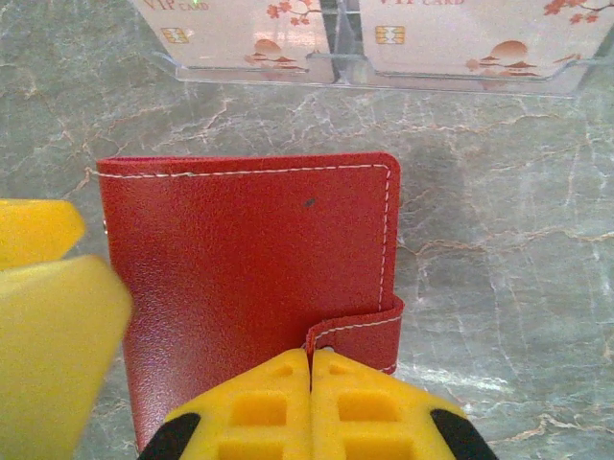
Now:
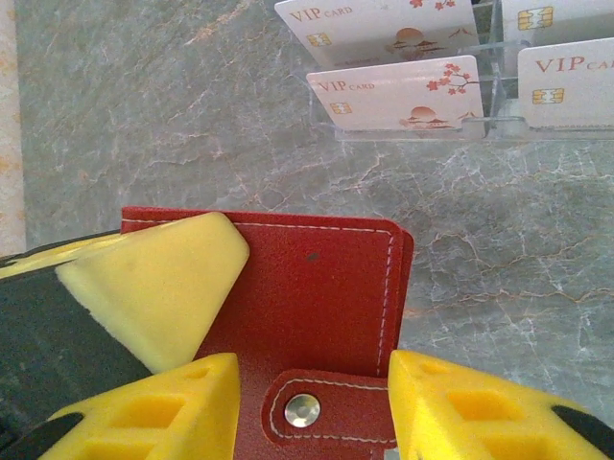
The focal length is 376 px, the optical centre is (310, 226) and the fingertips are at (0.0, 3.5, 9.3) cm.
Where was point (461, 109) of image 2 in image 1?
[307, 46]
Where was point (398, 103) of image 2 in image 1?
[239, 33]
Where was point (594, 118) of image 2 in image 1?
[433, 64]
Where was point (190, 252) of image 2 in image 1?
out of view
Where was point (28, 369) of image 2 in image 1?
out of view
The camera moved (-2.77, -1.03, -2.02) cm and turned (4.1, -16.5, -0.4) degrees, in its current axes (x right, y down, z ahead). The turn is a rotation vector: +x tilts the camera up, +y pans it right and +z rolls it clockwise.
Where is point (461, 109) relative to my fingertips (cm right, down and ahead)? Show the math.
Same point in image 1: (307, 46)
Lens distortion: small
With the camera's turn undone = (307, 46) rotated by (-4.1, 16.5, 0.4) degrees = (418, 72)
Shift in x = 418 - 461 = -43 px
Pixels from centre = 418 - 310 = 108 px
Depth = (focal length × move right - pixels from centre × move ahead) / shift = (376 × (-2.77) - 108 × (-2.02)) / (-43) = (-1041.52 - (-218.16)) / (-43) = -823.36 / (-43) = 19.1 cm
Right of the camera = (x - centre x) × depth / focal length = (461 - 310) × 19.1 / 376 = 7.7 cm
Down from the camera = (y - centre y) × depth / focal length = (109 - 226) × 19.1 / 376 = -5.9 cm
Offset = (right, down, depth) - fingertips = (7.7, -5.9, 19.1) - (0.0, 3.5, 9.3) = (7.7, -9.4, 9.8) cm
Would the fingertips close on that exact spot? no
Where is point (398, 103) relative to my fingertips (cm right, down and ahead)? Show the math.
Same point in image 1: (239, 33)
Lens distortion: small
With the camera's turn undone = (239, 33) rotated by (-4.1, 16.5, 0.4) degrees = (350, 68)
Shift in x = 350 - 398 = -48 px
Pixels from centre = 350 - 310 = 40 px
Depth = (focal length × move right - pixels from centre × move ahead) / shift = (376 × (-2.77) - 40 × (-2.02)) / (-48) = (-1041.52 - (-80.8)) / (-48) = -960.72 / (-48) = 20.0 cm
Right of the camera = (x - centre x) × depth / focal length = (398 - 310) × 20.0 / 376 = 4.7 cm
Down from the camera = (y - centre y) × depth / focal length = (103 - 226) × 20.0 / 376 = -6.5 cm
Offset = (right, down, depth) - fingertips = (4.7, -6.5, 20.0) - (0.0, 3.5, 9.3) = (4.7, -10.0, 10.7) cm
Would the fingertips close on that exact spot? no
